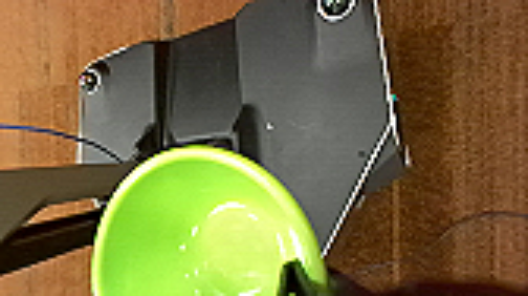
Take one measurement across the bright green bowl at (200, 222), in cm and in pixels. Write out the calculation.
Physical span ~ 10.0 cm
Edges: (102, 222), (306, 222)
Span in pixels = 306 - 102 = 204 px
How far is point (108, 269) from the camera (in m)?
0.145
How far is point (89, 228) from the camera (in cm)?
32.6
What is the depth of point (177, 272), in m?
0.172
